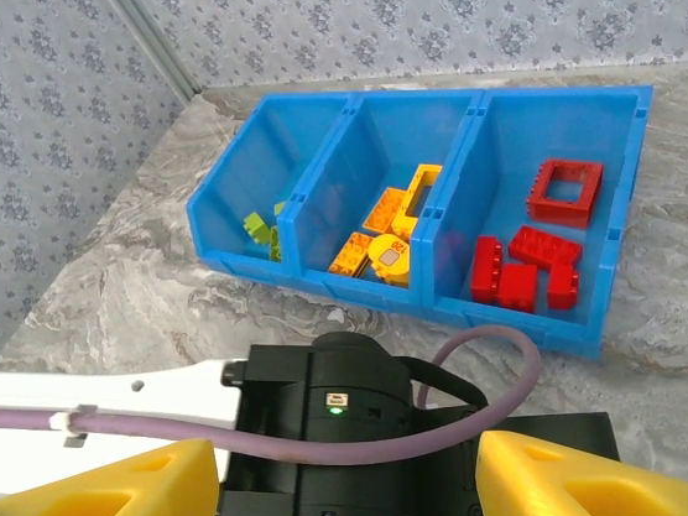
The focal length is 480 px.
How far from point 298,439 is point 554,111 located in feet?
1.46

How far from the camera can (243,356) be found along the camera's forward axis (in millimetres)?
559

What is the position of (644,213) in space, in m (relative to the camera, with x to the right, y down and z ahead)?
(0.305, -0.045, 0.490)

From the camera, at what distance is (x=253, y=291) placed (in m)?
0.61

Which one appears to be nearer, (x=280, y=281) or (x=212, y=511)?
(x=212, y=511)

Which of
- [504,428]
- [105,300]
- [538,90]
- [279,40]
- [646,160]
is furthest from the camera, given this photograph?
[279,40]

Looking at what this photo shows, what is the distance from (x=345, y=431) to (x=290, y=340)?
39.0cm

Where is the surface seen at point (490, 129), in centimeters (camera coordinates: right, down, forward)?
(15.4, -13.5, 51.0)

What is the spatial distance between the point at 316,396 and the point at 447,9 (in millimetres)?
657

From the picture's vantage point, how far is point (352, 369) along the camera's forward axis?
17.9 centimetres

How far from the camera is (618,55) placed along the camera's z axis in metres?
0.64

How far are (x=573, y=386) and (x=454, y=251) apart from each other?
16.1cm

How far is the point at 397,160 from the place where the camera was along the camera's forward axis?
0.64m

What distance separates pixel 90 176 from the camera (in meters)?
0.88

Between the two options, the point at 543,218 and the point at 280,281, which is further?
the point at 280,281

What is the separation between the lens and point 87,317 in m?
0.70

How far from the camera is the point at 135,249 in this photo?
75.4cm
